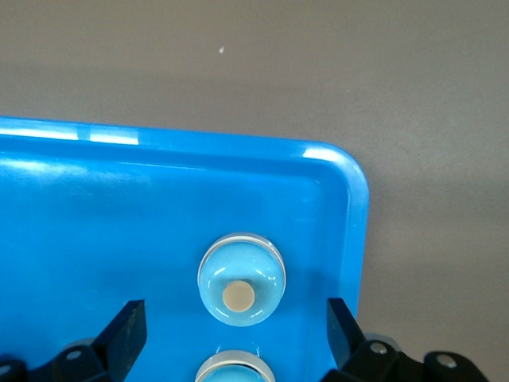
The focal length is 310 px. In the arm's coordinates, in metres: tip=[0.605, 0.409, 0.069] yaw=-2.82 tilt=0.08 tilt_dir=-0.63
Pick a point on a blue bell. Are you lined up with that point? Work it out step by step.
Blue bell: at (242, 290)
Where the gripper would land: (241, 284)
Offset right in the image ≈ 0.000 m
Offset up in the image ≈ -0.004 m
Image right, in the arm's axes = (cos(yaw), sin(yaw)) = (cos(-2.82), sin(-2.82)) = (-0.949, -0.316)
Image up, in the arm's axes = (-sin(yaw), cos(yaw)) = (0.316, -0.949)
Move = offset right · image right + offset up · image up = 0.000 · (-0.949, -0.316) + (-0.004) · (0.316, -0.949) = (-0.001, 0.004) m
Target = tip + move = (0.605, 0.409) + (-0.001, 0.004) = (0.604, 0.413) m
Length of the move = √((-0.001)² + 0.004²) = 0.004 m
Lined up (within 0.02 m)? 0.004 < 0.02, so yes
